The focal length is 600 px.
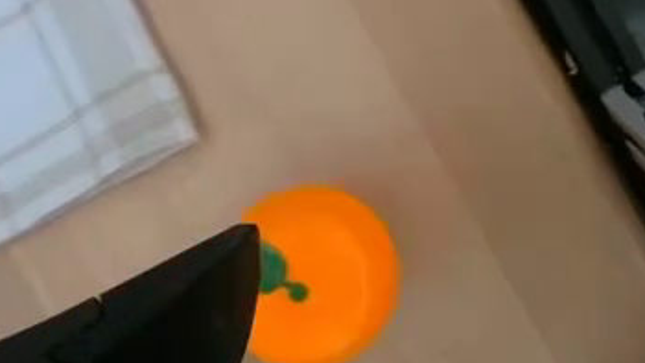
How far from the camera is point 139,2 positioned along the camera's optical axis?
7.59 inches

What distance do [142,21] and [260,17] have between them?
0.036 meters

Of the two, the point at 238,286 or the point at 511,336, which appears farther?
the point at 511,336

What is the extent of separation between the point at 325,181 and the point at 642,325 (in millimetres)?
111

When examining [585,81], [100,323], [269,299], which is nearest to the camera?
[100,323]

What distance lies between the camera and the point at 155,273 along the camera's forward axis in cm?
8.6

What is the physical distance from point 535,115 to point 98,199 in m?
0.142

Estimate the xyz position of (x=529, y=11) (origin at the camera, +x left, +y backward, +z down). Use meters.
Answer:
(-0.067, -0.183, -0.054)

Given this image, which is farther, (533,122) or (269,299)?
(533,122)

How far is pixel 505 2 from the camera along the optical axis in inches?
7.20

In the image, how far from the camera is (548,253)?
0.607 feet

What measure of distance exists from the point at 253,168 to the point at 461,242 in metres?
0.070

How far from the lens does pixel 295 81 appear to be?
0.623ft

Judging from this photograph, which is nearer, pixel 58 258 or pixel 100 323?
pixel 100 323

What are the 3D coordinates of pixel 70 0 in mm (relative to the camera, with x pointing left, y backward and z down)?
(77, -192, -56)

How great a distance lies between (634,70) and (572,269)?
6.6cm

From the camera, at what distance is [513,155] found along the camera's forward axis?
185mm

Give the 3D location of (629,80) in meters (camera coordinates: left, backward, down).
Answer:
(-0.097, -0.176, -0.032)

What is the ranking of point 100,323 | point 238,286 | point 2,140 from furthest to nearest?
point 2,140, point 238,286, point 100,323

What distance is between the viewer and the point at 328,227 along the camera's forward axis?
0.153 meters

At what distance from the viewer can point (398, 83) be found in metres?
0.187

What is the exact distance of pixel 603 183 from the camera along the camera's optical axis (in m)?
0.182

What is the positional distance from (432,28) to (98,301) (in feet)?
0.458
